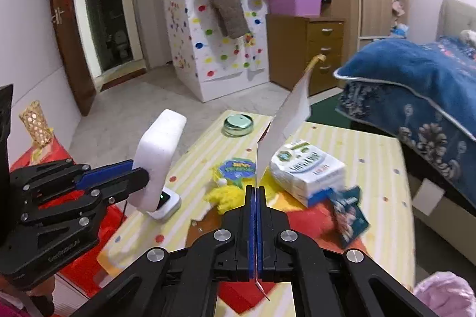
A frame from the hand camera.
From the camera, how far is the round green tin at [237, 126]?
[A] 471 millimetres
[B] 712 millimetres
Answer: [A]
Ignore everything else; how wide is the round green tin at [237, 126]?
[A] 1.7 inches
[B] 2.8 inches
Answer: [B]
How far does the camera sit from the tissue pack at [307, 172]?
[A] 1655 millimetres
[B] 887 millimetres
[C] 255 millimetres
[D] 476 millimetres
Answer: [C]
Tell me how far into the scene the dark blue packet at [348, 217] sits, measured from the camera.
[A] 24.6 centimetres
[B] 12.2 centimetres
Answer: [A]
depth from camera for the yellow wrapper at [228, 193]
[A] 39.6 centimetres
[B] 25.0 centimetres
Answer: [B]
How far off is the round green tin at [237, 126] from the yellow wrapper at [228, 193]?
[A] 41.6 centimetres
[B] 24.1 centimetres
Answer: [B]
